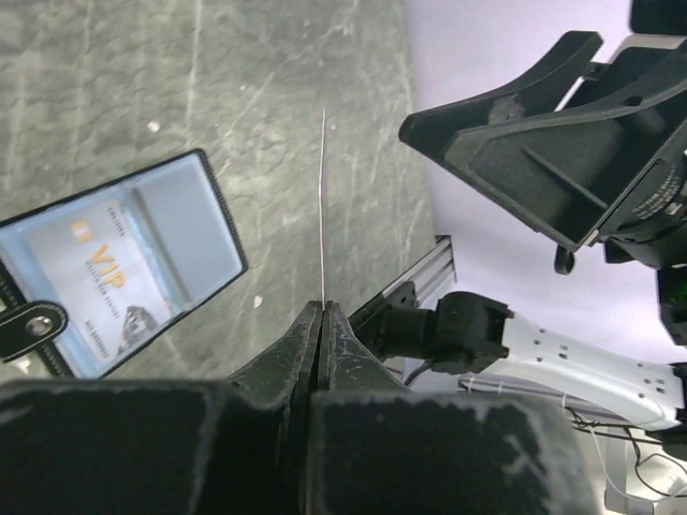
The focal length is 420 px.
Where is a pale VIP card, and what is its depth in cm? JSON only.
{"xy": [89, 254], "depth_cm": 24.0}
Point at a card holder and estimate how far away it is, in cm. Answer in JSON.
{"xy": [134, 251], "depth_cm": 26.3}
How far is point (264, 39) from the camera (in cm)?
37.4
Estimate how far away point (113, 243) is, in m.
0.251
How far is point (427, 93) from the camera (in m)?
0.699
